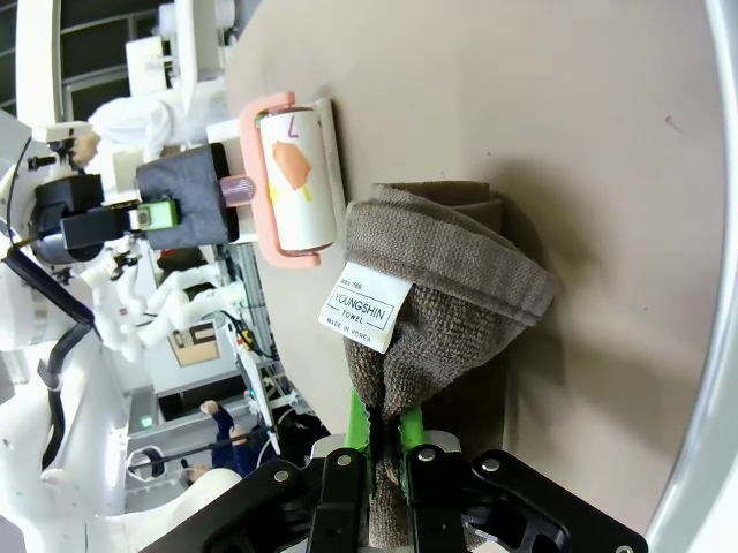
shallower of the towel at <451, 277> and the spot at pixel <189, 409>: towel at <451, 277>
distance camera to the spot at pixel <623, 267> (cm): 13
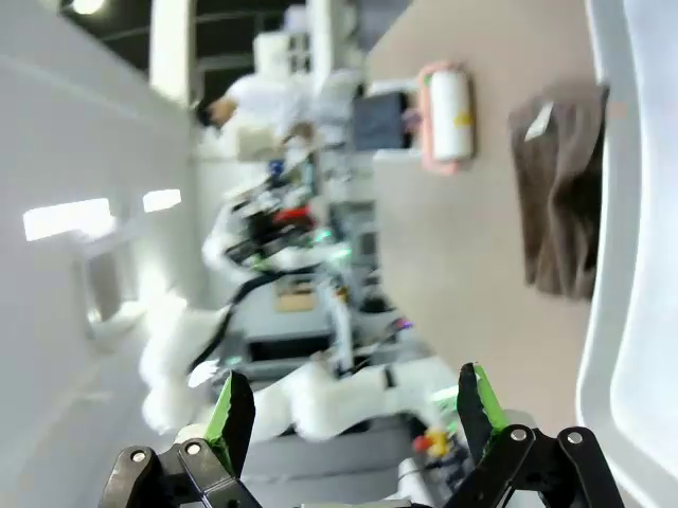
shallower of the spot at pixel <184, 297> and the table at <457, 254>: table at <457, 254>
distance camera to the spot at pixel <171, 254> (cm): 427
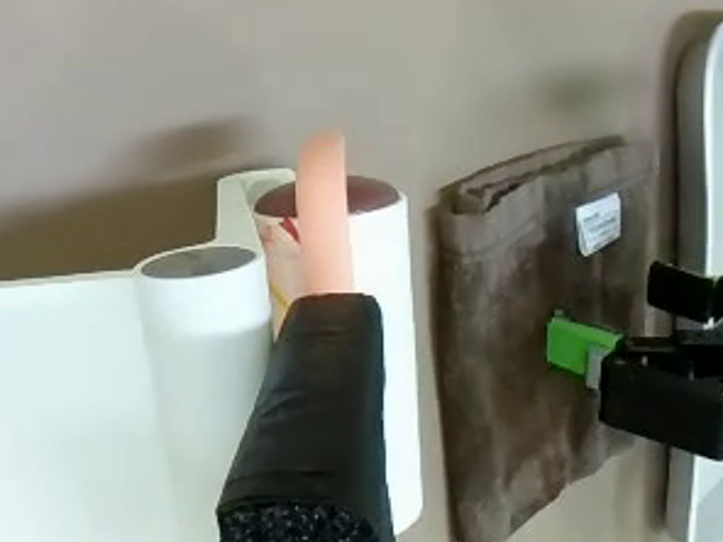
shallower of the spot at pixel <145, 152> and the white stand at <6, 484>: white stand at <6, 484>
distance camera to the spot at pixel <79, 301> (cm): 18
